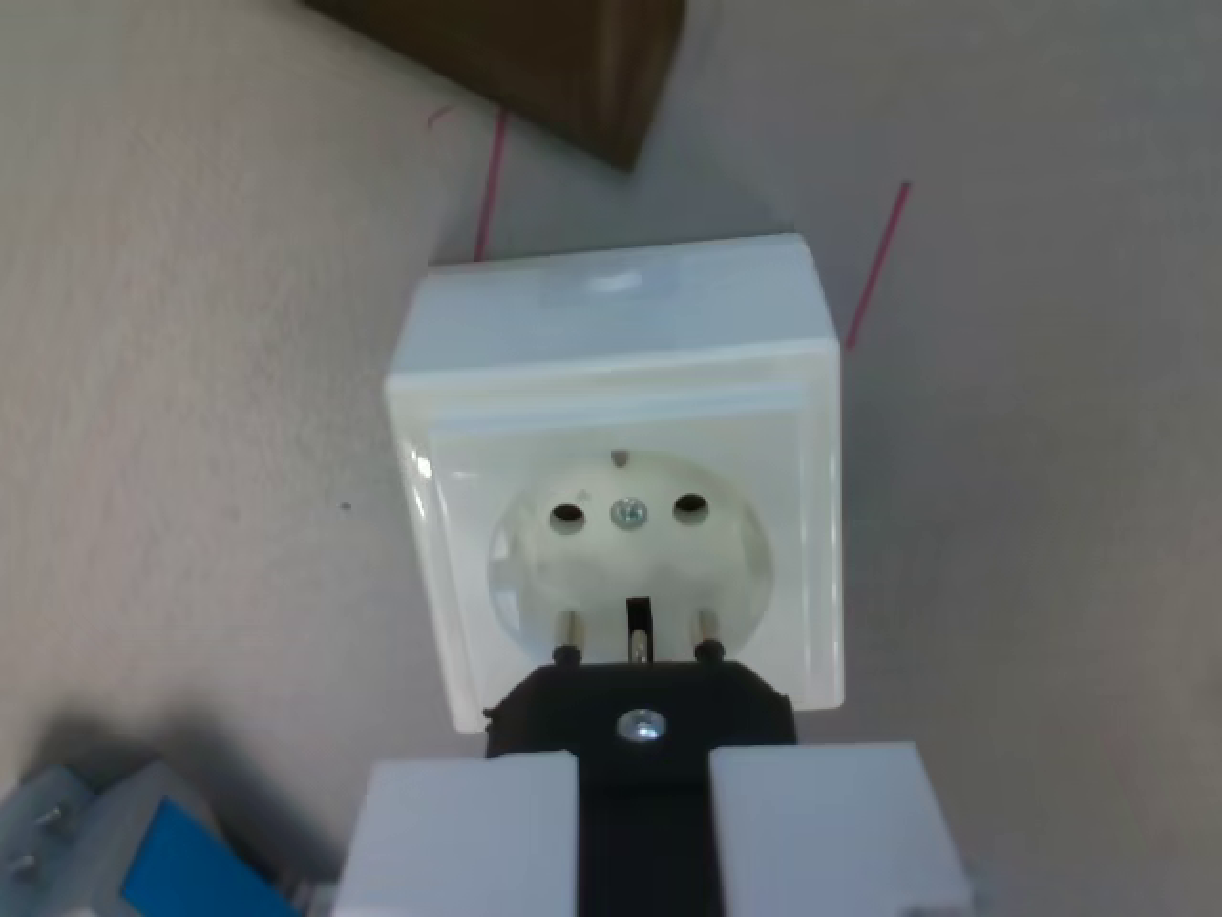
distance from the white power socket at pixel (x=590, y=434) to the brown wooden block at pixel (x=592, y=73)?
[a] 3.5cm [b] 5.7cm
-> [b]
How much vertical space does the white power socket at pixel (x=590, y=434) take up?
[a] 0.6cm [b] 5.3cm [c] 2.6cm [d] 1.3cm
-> [b]
